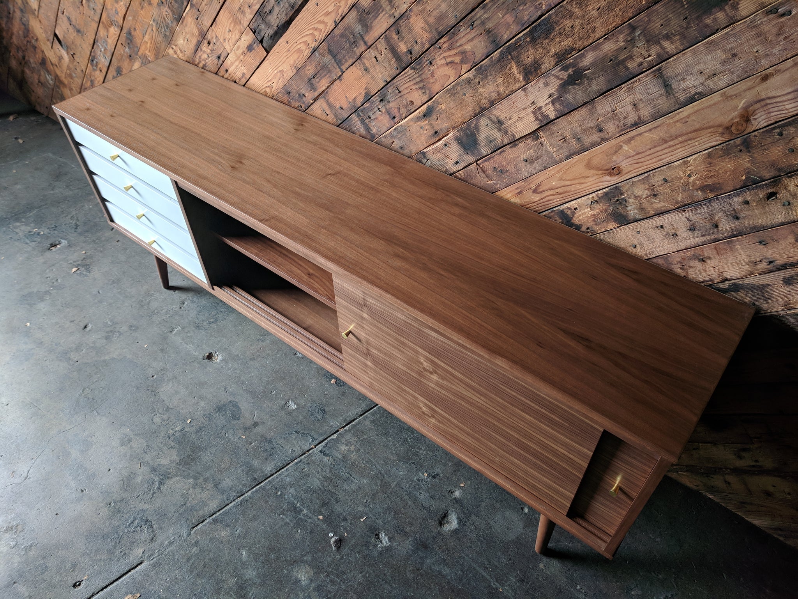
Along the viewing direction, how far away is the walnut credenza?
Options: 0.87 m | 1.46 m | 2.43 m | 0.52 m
1.46 m
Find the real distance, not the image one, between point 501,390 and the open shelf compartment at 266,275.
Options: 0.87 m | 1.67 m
0.87 m
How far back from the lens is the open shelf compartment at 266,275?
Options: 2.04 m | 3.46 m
2.04 m
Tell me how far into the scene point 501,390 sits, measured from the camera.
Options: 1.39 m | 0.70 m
1.39 m
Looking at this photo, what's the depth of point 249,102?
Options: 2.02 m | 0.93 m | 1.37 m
2.02 m
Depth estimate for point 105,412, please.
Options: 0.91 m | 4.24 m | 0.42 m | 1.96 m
1.96 m
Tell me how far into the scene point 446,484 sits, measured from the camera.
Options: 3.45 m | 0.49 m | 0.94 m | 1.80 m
1.80 m
